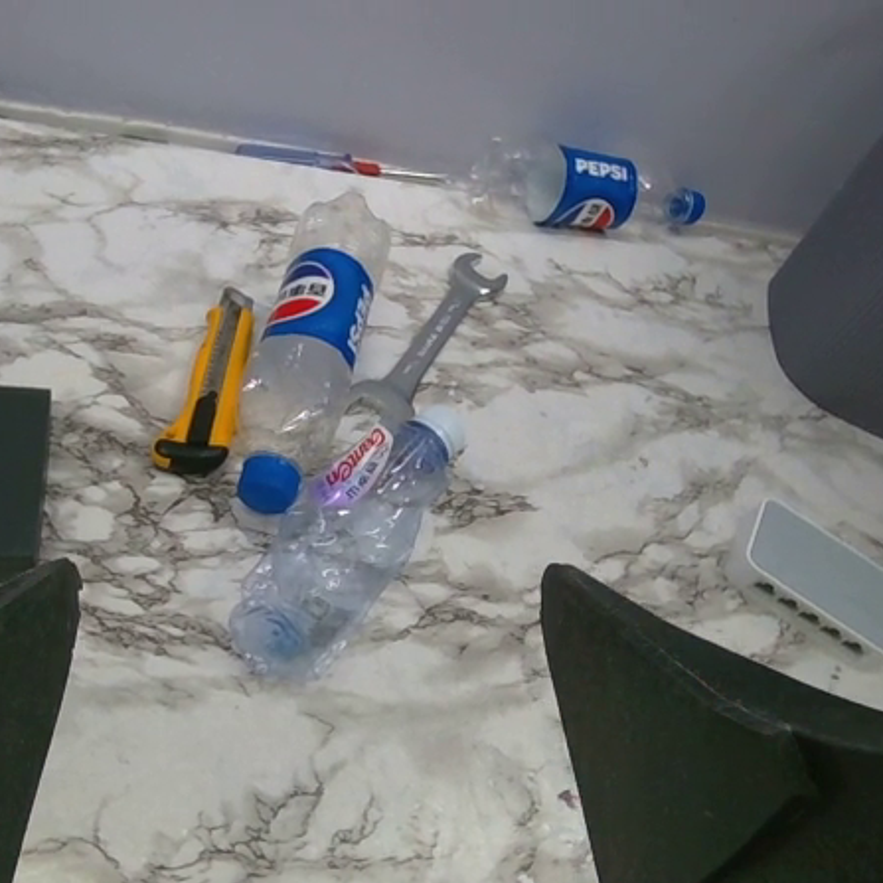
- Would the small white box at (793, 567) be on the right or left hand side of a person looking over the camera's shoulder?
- right
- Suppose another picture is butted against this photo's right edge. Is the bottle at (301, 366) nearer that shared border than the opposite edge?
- no
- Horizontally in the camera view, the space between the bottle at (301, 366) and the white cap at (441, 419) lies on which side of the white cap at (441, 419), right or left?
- left
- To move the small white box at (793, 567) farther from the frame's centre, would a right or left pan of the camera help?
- left
